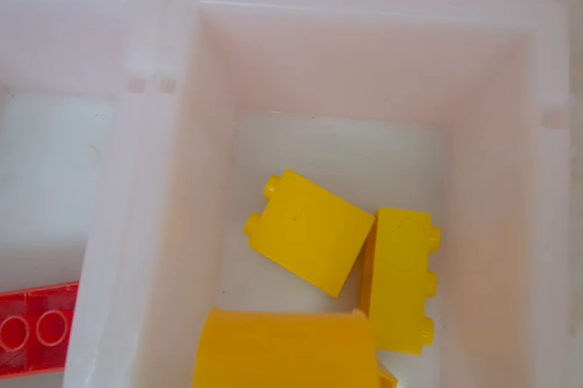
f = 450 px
Looking at the yellow brick at column 311, row 228, how wide is it in centimeters? Answer in a sentence. The true width of the yellow brick at column 311, row 228 is 3.8 cm.
What's the distance to the yellow brick at column 311, row 228 from the camera position in centimeters? Answer in a sentence. The yellow brick at column 311, row 228 is at a depth of 16.7 cm.
Estimate the distance between the camera and the red block. Report lengths in centimeters. Answer in a sentence. From the lens, the red block is about 17.8 cm away.
